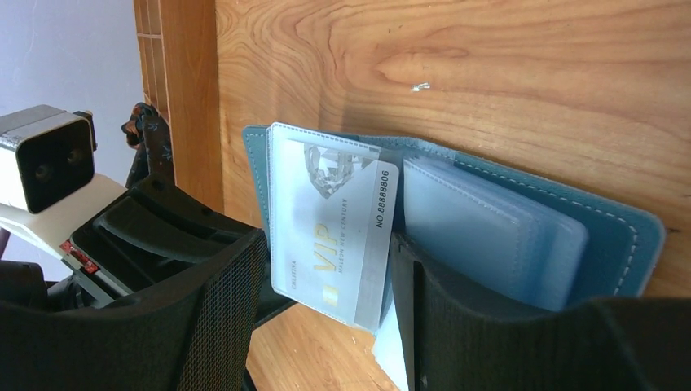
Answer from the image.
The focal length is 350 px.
If the card holder at pixel x=622, y=248 stays put, which way does the whitish credit card go to reach it, right or left?
Answer:
right
The whitish credit card is the goal; which way does the card holder at pixel x=622, y=248 move relative to the camera: farther or closer?
Answer:
farther
Considering only the image's vertical axis, to reach the whitish credit card, which way does the card holder at pixel x=622, y=248 need to move?
Answer:
up
